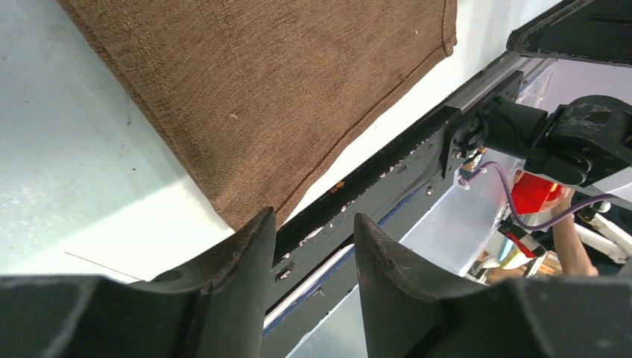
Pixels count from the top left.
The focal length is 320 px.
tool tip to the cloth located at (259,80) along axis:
5.7 cm
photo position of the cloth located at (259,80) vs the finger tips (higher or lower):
higher
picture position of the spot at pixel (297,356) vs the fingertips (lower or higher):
lower
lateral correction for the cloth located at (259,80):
left
